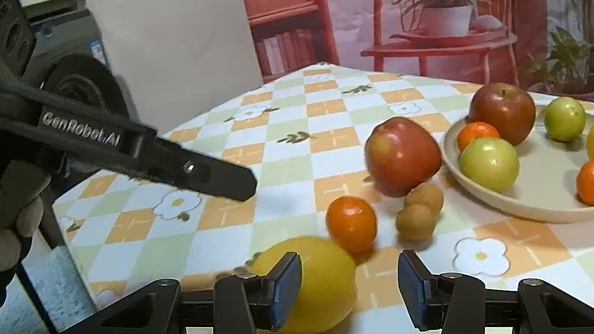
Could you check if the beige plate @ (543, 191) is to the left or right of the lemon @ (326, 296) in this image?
right
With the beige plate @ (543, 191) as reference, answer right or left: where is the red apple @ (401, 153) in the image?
left
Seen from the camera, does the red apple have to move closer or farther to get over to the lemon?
closer
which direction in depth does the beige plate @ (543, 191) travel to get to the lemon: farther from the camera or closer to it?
closer
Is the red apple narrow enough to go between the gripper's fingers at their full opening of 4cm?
Nope.
